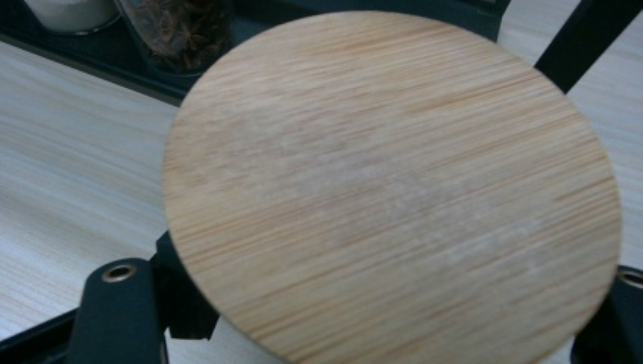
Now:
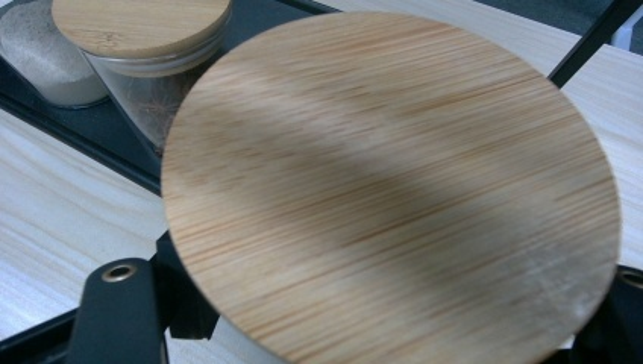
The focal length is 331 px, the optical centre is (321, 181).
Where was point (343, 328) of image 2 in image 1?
moved
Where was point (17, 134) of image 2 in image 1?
[22, 61]
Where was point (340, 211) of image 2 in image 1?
moved
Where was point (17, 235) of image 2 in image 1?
[30, 134]
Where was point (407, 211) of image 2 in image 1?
moved
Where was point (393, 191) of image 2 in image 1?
moved
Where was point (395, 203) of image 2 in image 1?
moved
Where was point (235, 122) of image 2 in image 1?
moved
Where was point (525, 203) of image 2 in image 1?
moved
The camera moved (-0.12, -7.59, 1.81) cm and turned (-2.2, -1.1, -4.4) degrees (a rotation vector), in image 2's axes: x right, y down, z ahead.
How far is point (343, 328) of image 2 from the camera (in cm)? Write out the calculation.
In image 1: it moved, so can't triangulate
Depth: about 5.1 cm
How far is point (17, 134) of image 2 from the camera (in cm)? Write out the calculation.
In image 1: (22, 61)
Lens distortion: small
Without the rotation = (22, 61) rotated by (2.2, 1.1, 4.4) degrees = (39, 26)
Shift in y = 26 - 134 = -108 px
Pixels from centre = 26 - 181 = -155 px
Depth = (focal length * move down - pixels from centre * move ahead) / shift = (331 * (-7.59) - (-155) * 1.81) / (-108) = (-2512.29 - (-280.55)) / (-108) = -2231.74 / (-108) = 20.7 cm
